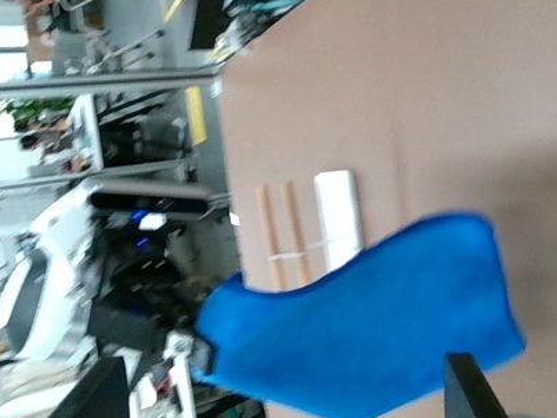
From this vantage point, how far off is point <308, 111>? Roughly 100.0 cm from the viewpoint.
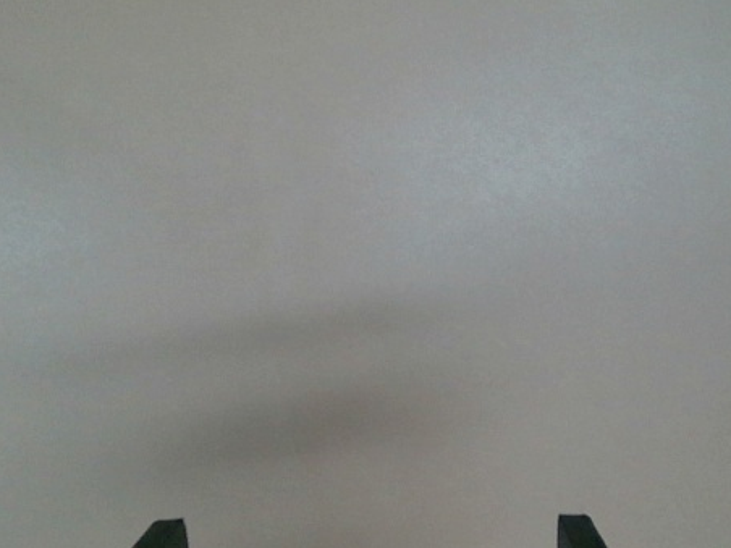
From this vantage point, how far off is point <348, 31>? Roughly 55.3 cm from the viewpoint.
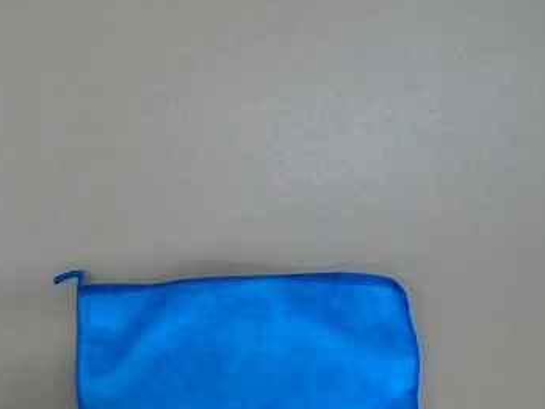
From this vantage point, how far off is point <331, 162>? Roughly 51.9 cm from the viewpoint.
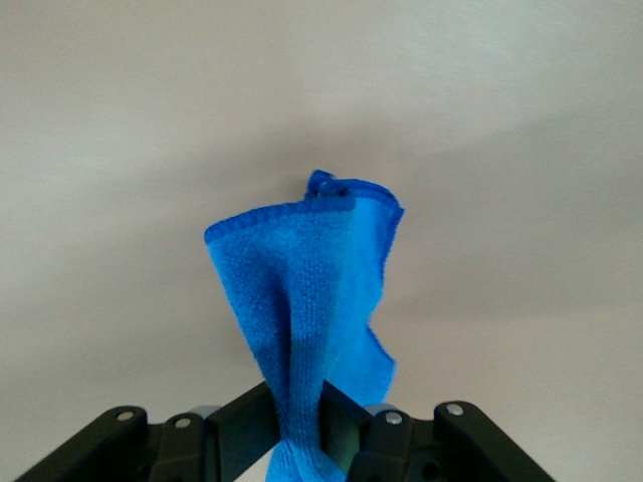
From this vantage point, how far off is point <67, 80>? Roughly 30.9 cm from the viewpoint.
